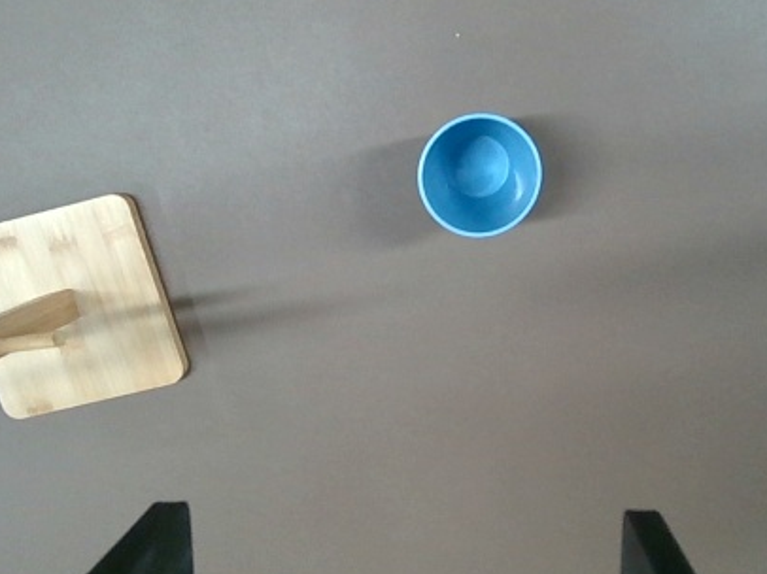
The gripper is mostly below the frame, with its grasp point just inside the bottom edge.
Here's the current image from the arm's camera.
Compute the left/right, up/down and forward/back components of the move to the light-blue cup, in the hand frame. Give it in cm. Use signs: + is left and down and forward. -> (-2.9, -10.9, 41.4)
